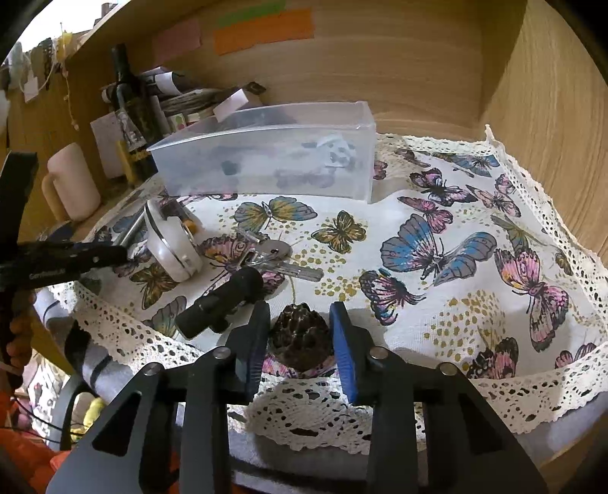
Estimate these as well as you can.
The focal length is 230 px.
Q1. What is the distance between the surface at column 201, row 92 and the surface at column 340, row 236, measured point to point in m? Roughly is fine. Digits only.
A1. 0.36

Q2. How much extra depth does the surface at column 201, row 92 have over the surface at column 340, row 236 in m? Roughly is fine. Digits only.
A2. 0.13

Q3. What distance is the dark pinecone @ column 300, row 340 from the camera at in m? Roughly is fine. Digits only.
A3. 0.10

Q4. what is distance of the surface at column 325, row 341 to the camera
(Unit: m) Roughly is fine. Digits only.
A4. 0.11

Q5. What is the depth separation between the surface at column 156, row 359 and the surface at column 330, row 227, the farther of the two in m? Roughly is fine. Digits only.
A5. 0.08

